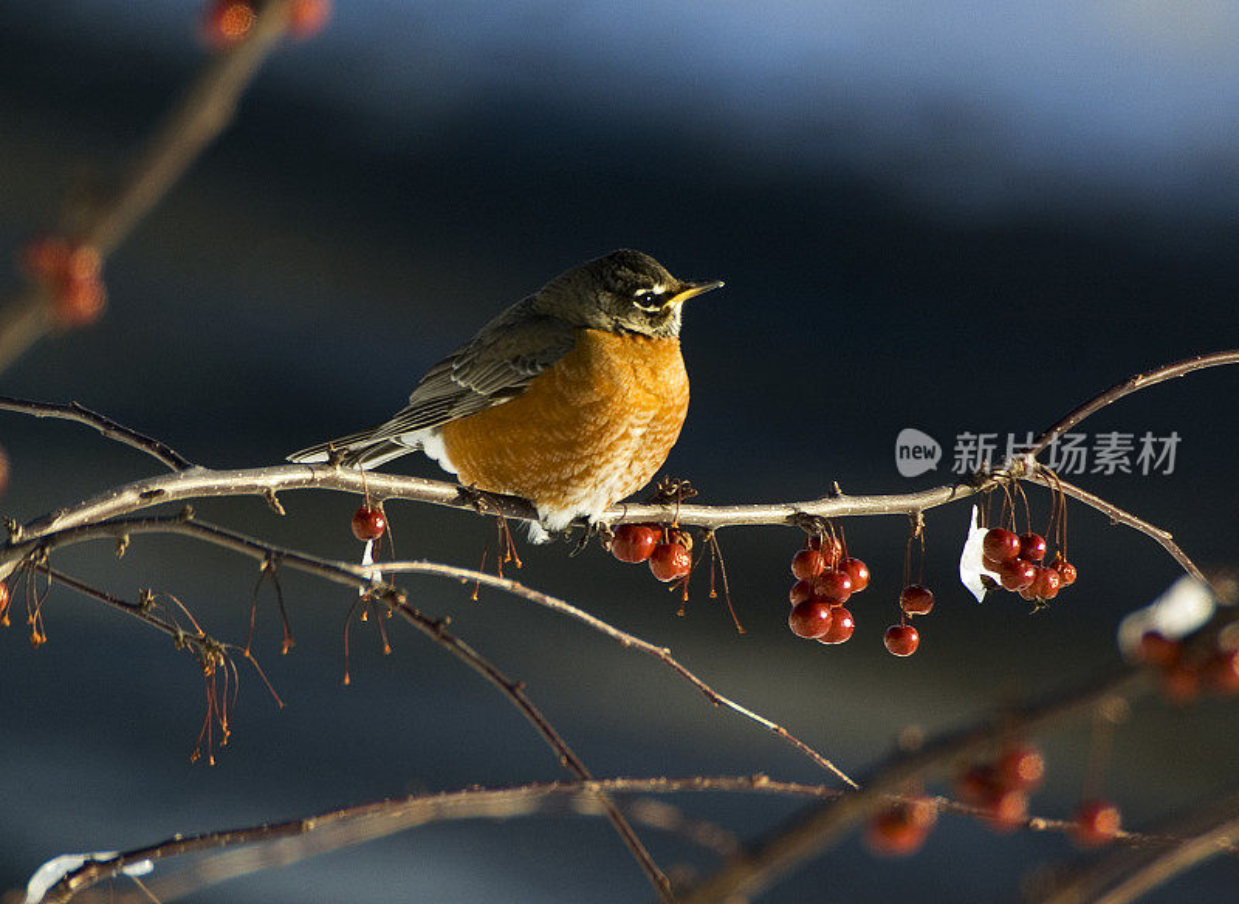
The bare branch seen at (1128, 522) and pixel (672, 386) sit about 319mm from each other.
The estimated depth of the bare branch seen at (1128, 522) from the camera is 777mm.
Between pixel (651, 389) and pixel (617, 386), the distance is 21mm.
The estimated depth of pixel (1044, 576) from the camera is 854mm.
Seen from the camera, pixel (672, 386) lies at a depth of 1027mm.
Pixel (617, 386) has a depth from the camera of 1003mm.
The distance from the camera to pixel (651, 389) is 1013mm.
